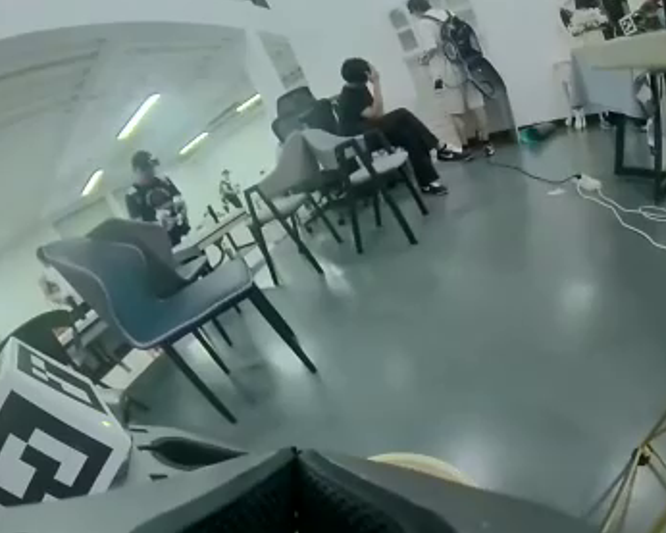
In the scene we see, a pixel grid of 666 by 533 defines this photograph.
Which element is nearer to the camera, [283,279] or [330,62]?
[283,279]

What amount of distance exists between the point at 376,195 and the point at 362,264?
68.5cm

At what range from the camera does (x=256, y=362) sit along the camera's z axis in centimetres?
124.3

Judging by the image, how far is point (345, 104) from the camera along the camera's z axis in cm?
245.4

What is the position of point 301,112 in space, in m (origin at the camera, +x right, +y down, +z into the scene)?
(-0.241, -1.302, 2.309)

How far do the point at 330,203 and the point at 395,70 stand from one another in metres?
2.145

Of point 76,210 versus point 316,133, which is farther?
point 76,210

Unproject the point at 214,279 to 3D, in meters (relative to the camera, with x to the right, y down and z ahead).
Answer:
(-0.442, 0.045, 1.022)

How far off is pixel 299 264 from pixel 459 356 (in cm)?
148.5

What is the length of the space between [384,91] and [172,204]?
121.01 inches

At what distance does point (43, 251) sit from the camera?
0.598m

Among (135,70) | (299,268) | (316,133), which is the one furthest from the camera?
(135,70)

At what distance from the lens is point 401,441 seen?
0.684 m

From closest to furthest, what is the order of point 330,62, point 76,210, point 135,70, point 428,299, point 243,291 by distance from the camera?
point 243,291, point 428,299, point 135,70, point 330,62, point 76,210

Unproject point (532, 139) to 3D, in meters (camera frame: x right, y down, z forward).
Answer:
(2.287, -1.477, 2.945)

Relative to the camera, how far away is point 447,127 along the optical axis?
3.291 meters

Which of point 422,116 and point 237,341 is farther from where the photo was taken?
point 422,116

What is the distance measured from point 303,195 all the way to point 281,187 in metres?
0.345

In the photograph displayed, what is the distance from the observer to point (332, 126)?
251.0cm

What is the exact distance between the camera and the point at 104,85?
257.8cm

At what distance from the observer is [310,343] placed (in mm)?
1229

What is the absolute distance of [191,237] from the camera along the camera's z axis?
2.330 m

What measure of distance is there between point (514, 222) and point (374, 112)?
1.585 meters
